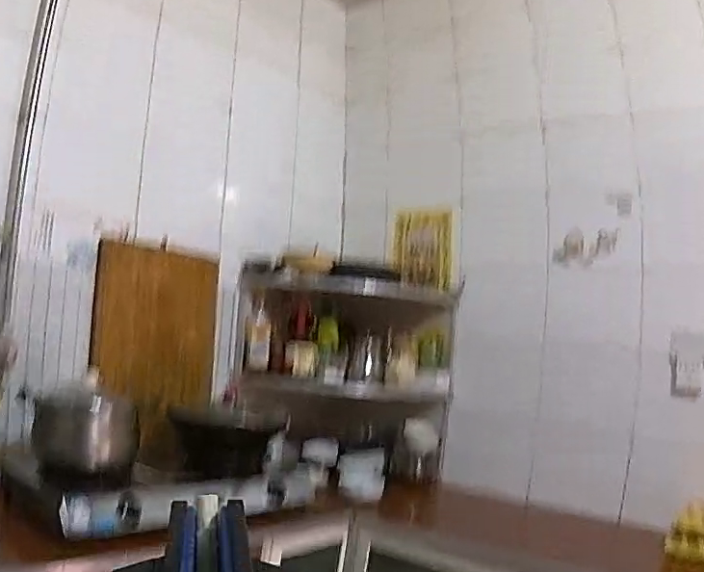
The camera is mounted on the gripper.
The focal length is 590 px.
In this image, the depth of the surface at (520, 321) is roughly 76 inches.
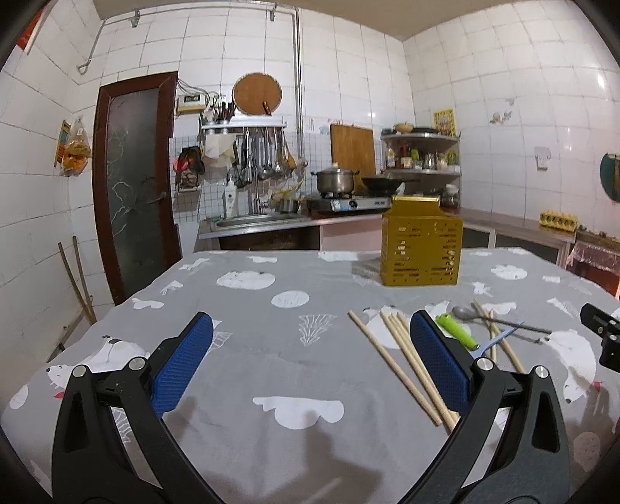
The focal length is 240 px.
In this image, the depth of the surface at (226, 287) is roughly 17 inches.
